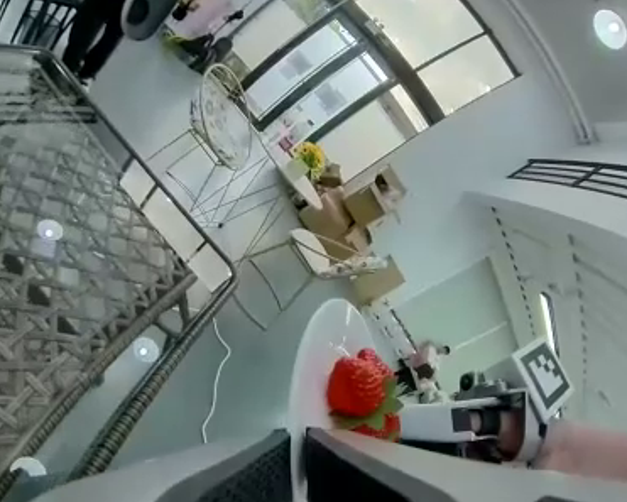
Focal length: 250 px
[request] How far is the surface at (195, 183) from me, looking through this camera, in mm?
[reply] Approximately 1714mm
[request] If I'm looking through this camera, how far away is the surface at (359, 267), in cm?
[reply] Approximately 124.8cm
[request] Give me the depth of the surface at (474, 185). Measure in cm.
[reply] Approximately 384.2cm
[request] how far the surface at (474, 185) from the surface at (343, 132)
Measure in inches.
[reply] Approximately 90.1in
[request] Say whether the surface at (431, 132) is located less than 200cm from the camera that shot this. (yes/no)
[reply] No
